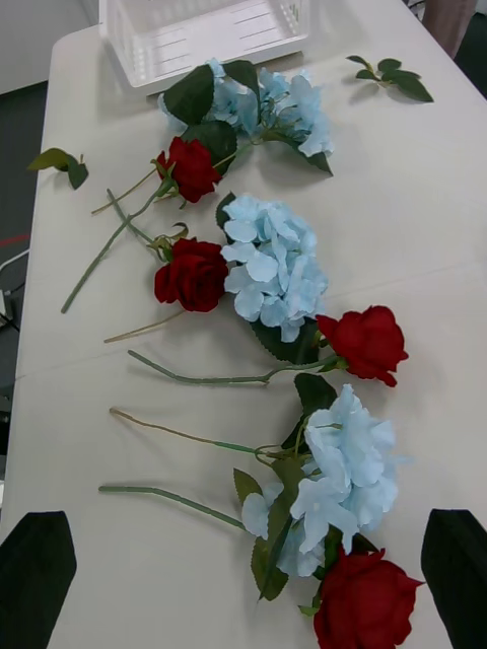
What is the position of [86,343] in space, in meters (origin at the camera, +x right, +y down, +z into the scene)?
(-0.195, 0.022, 0.513)

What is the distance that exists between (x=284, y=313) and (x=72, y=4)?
8.083ft

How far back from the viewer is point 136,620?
0.36 metres

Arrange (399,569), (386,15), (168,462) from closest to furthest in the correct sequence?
(399,569) < (168,462) < (386,15)

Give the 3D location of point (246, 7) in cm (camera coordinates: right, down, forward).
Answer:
(1.6, -67.1, 83.0)

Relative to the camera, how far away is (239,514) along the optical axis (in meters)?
0.38

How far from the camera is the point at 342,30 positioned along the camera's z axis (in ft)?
2.42

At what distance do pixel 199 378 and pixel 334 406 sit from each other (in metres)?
0.19

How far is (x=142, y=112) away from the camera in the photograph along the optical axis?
28.94 inches

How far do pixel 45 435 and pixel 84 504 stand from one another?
0.326 ft

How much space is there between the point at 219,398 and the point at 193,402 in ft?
0.10

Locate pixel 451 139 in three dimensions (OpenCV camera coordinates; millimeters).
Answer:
(303, -265, 560)

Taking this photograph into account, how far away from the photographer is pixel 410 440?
386mm

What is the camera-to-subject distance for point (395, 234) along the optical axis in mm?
501

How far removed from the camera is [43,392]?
490 mm

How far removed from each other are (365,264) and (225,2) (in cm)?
73.9

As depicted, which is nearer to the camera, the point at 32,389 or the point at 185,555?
the point at 185,555

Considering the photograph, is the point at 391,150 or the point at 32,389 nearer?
the point at 32,389

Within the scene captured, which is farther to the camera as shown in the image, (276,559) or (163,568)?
(163,568)

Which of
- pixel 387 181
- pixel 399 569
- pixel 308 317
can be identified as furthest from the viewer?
pixel 387 181

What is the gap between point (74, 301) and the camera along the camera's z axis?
549 mm

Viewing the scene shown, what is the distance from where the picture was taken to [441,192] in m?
0.52

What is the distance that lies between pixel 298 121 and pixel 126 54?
42.8cm
